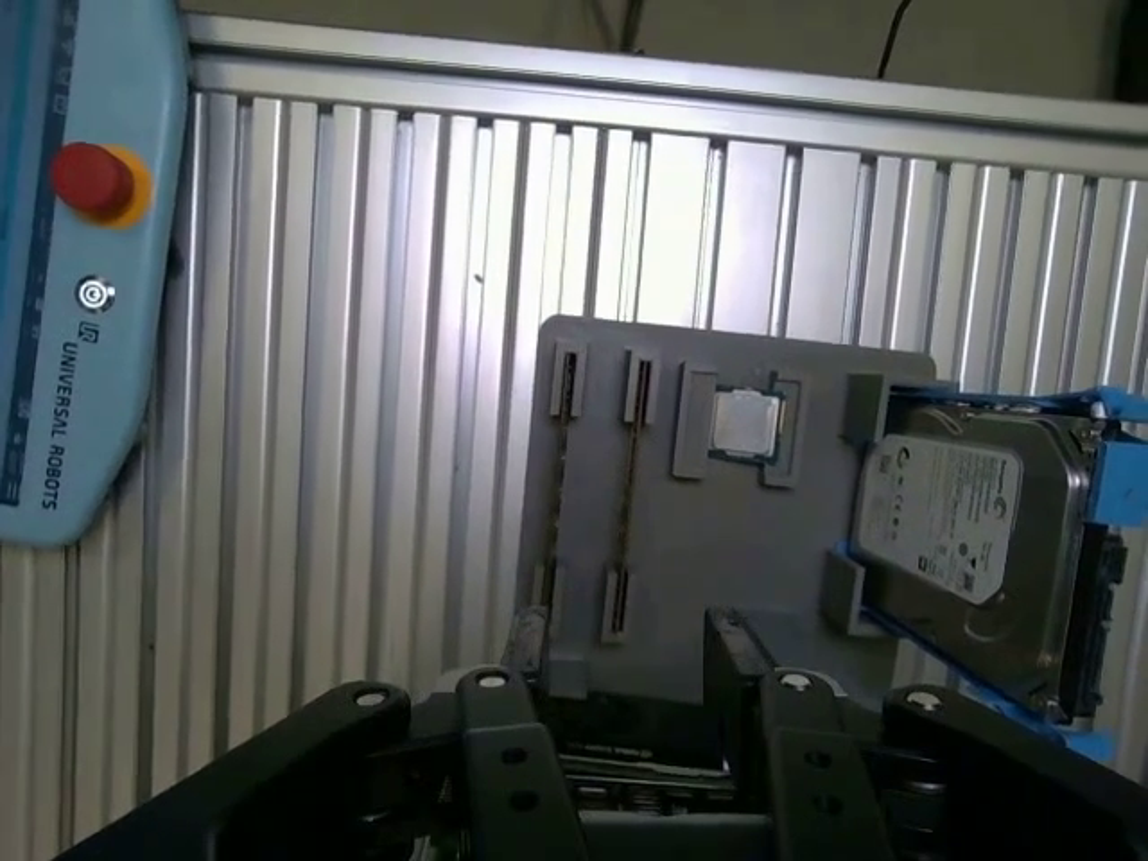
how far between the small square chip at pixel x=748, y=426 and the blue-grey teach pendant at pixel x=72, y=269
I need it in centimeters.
Estimated: 32.8 cm.
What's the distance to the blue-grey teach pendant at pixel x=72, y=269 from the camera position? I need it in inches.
About 12.7 in from the camera.
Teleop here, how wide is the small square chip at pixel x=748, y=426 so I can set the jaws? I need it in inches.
About 1.3 in across.
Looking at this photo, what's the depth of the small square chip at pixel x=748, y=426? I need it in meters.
Approximately 0.355 m.
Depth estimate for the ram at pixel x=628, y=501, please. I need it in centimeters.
36.0 cm, roughly.
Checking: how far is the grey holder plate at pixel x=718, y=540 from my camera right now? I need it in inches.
Somewhere near 14.5 in.
